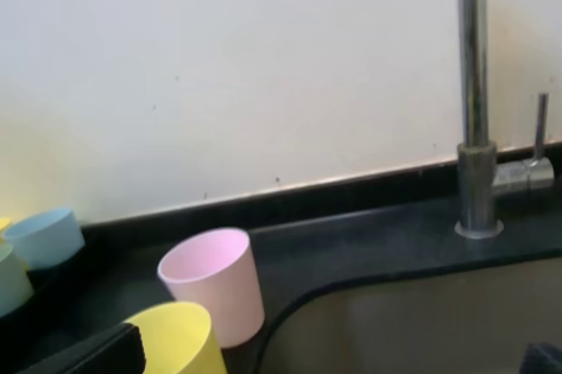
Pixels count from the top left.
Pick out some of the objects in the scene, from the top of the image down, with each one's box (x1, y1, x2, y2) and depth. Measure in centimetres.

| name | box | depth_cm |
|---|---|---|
| chrome faucet | [455, 0, 554, 239] | 38.1 |
| light blue cup | [1, 209, 84, 270] | 46.3 |
| pink cup | [158, 228, 265, 348] | 34.1 |

